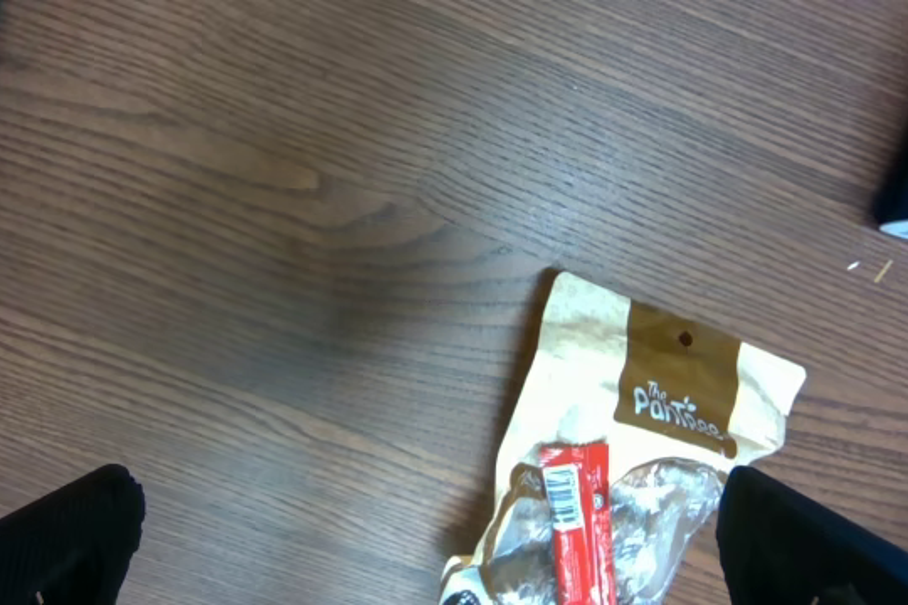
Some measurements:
Tell me the sideways offset of the packet at (646, 385) relative to the end effector.
Answer:
right: 0.110 m
how far forward along the gripper's pointing direction is the packet at (646, 385) relative to the finger tips
Answer:
0.149 m
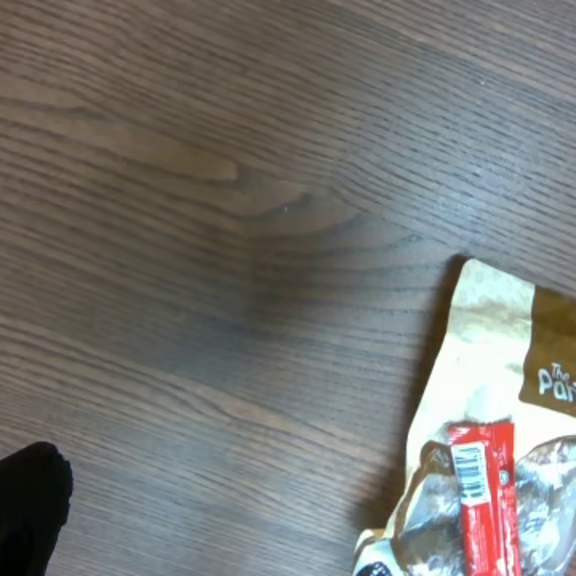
Tell me the sideways offset of the packet at (549, 367) relative to the end effector.
Answer:
right: 0.110 m
how far forward along the gripper's pointing direction is the packet at (549, 367) relative to the finger tips
Answer:
0.149 m
